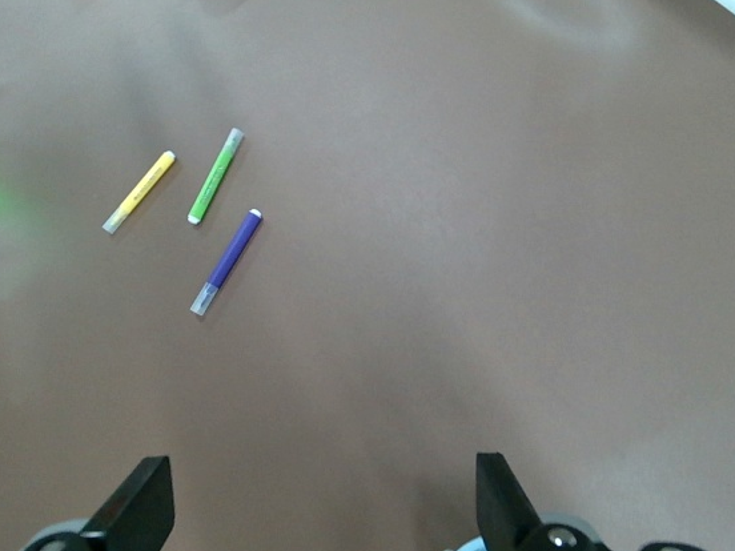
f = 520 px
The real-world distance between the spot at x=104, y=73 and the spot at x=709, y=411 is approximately 91.7 cm.
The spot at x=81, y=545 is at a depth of 10.4 cm.
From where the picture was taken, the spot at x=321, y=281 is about 52.2 cm away.
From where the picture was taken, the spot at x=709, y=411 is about 36.7 cm away.
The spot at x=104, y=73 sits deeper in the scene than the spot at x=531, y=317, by 38.9 cm.
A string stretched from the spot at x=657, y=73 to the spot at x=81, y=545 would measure 56.0 cm.
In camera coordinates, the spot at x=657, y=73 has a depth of 48.4 cm.
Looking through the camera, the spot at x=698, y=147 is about 44.3 cm away.
